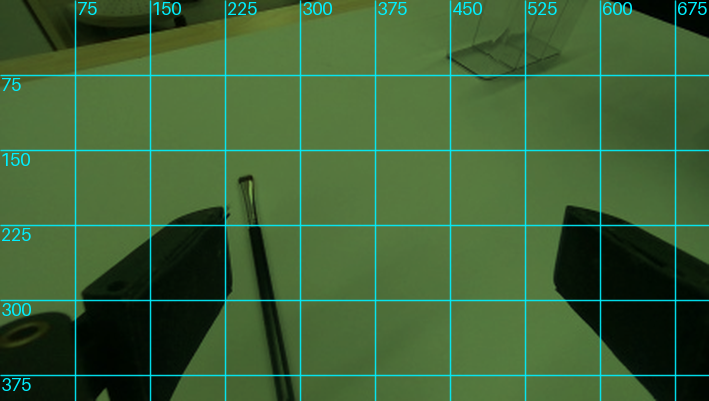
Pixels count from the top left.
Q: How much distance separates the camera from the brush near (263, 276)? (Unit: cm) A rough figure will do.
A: 20 cm
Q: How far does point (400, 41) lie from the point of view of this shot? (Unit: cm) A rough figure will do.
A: 40 cm
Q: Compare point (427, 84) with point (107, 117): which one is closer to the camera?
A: Point (107, 117)
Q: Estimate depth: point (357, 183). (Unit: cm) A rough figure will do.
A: 25 cm
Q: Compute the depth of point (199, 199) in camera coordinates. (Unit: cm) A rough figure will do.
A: 23 cm
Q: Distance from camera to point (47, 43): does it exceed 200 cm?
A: No
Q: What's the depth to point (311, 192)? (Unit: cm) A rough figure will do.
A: 24 cm
